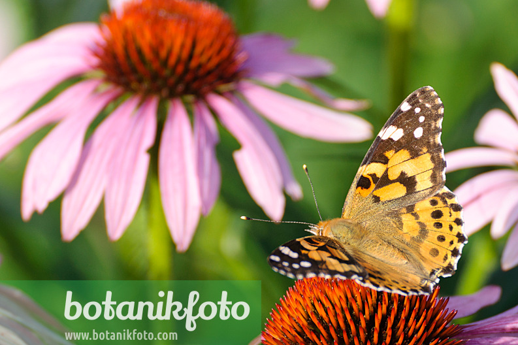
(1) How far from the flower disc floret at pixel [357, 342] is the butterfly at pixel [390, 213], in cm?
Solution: 3.7 cm
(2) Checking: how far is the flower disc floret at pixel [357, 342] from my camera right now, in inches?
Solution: 6.0 in
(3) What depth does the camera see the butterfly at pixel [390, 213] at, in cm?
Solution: 18.0 cm
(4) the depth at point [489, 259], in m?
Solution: 0.212 m
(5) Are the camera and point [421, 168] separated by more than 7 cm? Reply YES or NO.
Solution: YES
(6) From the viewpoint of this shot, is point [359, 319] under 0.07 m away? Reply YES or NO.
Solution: NO
